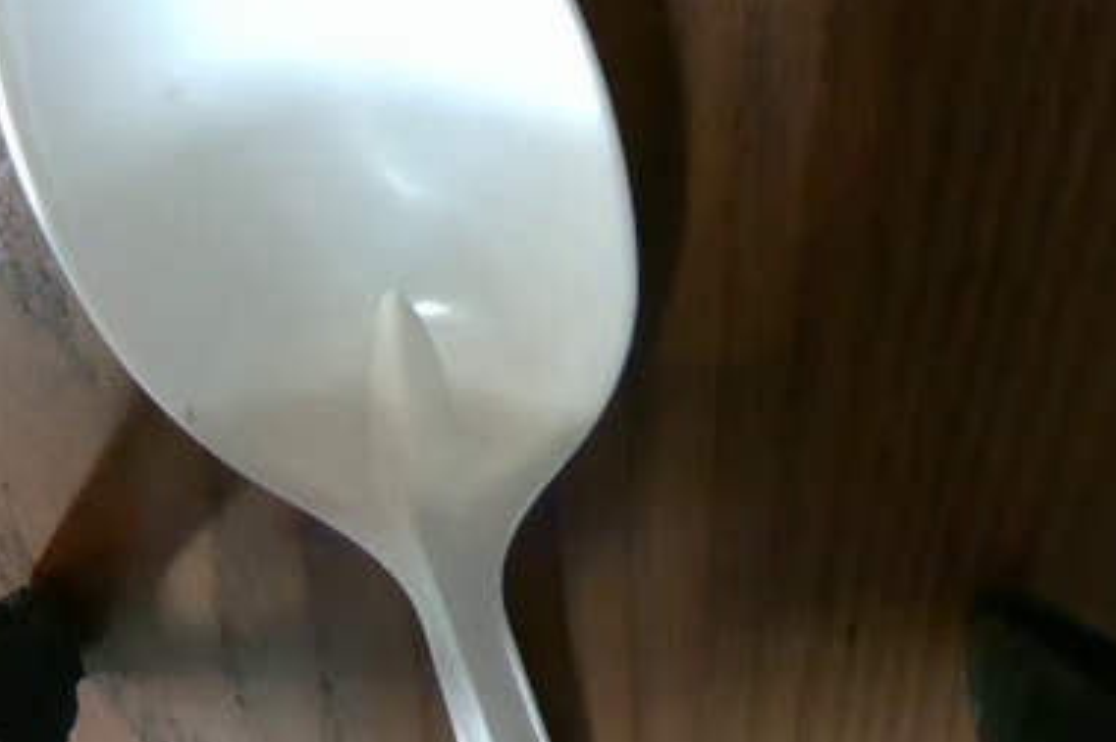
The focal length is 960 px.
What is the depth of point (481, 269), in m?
0.072
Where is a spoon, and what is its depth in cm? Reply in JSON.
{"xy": [298, 75], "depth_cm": 6.5}
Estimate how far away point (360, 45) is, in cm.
6.3
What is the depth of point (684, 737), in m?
0.104
